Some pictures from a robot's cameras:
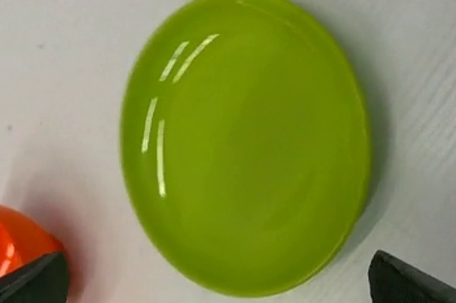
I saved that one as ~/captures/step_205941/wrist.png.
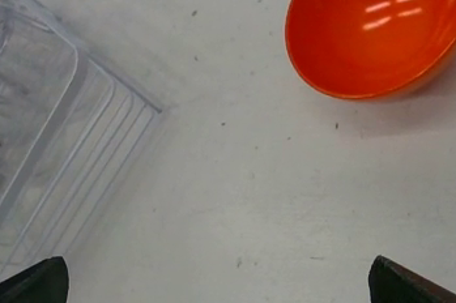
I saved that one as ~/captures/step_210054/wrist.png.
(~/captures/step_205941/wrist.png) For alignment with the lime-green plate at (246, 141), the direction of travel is right.
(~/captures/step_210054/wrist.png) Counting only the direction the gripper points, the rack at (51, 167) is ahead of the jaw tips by 28.2 centimetres.
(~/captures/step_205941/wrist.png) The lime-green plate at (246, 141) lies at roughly 25.6 centimetres from the camera.
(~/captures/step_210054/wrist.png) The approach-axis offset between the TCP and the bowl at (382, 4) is 21.1 centimetres.
